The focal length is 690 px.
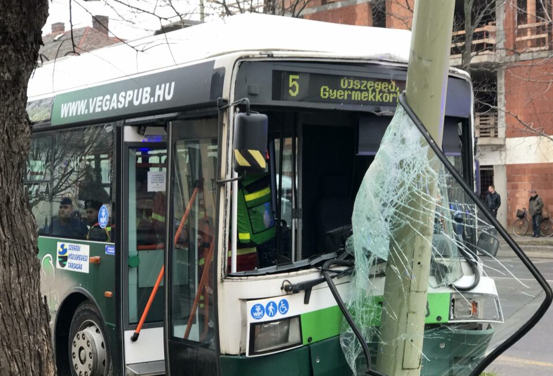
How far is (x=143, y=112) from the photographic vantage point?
5.46 meters

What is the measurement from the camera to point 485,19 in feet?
90.6

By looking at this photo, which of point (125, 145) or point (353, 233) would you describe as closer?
point (353, 233)

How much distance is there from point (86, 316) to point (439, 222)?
3.38 metres

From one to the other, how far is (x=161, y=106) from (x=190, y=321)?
1.62 meters

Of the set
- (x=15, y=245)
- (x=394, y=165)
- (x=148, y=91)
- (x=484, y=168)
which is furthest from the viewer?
(x=484, y=168)

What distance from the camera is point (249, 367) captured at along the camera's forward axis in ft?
14.5

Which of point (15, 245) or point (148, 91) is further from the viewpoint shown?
point (148, 91)

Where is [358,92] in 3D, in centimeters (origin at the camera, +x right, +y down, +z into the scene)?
(60, -69, 502)

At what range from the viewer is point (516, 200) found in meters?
27.1

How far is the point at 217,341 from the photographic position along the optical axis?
4.52 metres

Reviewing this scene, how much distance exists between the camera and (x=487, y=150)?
1093 inches

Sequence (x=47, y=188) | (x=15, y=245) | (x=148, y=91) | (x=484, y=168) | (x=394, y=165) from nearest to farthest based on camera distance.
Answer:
(x=15, y=245), (x=394, y=165), (x=148, y=91), (x=47, y=188), (x=484, y=168)

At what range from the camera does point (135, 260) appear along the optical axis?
226 inches

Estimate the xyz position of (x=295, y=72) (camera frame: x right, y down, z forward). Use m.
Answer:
(0.13, -0.79, 4.71)

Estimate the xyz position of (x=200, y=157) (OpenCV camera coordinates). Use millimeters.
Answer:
(-540, -213, 4891)

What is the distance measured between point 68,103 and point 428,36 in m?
3.66

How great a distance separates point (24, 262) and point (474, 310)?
3.04 meters

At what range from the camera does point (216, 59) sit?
471 centimetres

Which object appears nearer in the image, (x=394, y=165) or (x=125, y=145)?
(x=394, y=165)

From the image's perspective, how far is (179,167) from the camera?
509cm

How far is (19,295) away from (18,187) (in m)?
0.50

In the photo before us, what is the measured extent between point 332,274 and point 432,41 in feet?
5.42
